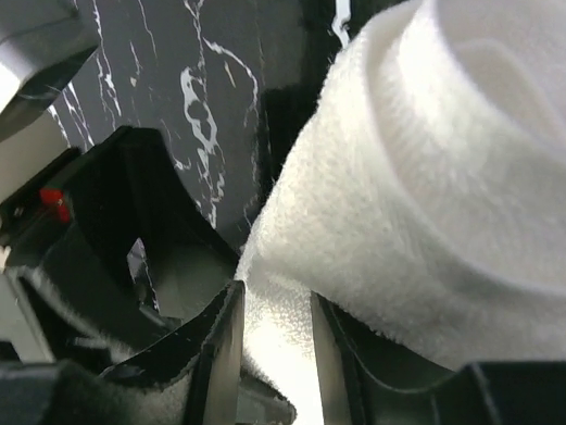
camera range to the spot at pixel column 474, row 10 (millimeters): 102
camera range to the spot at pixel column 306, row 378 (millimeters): 149
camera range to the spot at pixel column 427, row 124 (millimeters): 97
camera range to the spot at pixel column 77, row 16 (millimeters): 122
